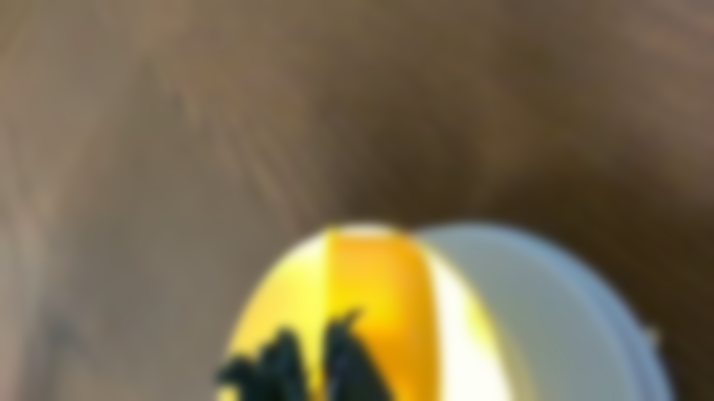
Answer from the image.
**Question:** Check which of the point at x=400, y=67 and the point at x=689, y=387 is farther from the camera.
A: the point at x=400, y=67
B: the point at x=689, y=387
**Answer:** A: the point at x=400, y=67

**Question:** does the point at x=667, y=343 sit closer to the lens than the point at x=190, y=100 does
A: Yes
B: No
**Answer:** A: Yes

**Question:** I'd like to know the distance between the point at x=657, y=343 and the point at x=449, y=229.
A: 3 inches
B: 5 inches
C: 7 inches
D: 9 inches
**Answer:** A: 3 inches

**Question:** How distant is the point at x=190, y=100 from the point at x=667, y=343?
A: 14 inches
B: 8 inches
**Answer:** A: 14 inches

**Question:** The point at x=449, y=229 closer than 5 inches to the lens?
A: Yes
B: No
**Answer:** B: No

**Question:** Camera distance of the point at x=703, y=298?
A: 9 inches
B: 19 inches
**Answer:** A: 9 inches

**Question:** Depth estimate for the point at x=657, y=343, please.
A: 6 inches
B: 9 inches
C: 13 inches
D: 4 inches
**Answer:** B: 9 inches

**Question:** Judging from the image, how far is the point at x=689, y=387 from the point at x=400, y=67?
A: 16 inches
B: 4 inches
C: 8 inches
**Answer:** C: 8 inches

